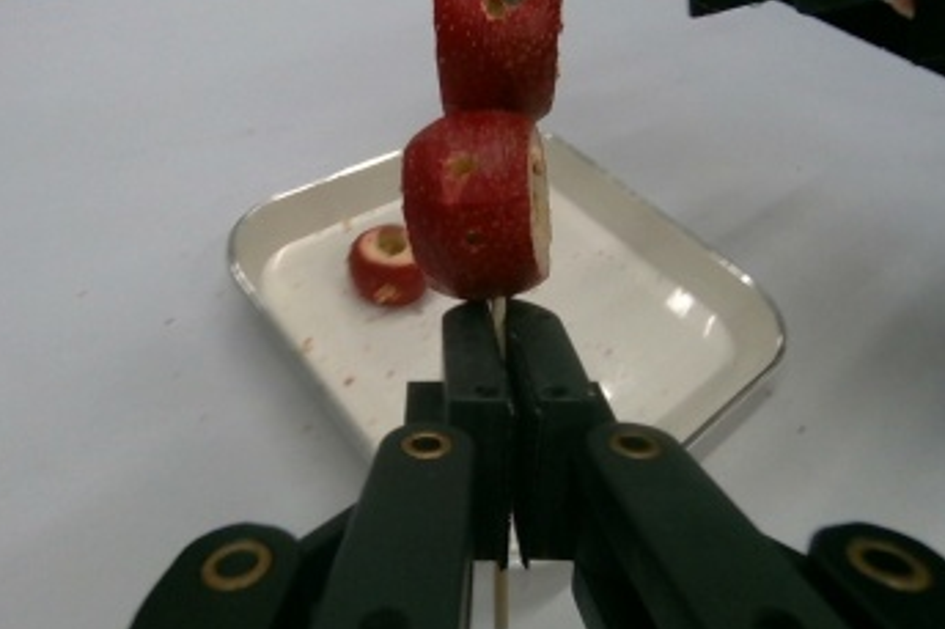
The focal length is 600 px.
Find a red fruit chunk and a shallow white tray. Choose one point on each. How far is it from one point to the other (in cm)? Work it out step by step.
Red fruit chunk: pixel (476, 212), depth ~ 8.2 cm
Shallow white tray: pixel (671, 319), depth ~ 21.9 cm
Offset across the image ~ 8.3 cm
Depth offset = 21.9 - 8.2 = 13.7 cm
Straight-line distance = sqrt(offset across the image**2 + depth offset**2) = sqrt(8.3**2 + 13.7**2) = 16.0 cm
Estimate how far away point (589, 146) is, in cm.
29.2
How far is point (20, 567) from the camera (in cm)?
14.3
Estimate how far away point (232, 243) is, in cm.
19.5
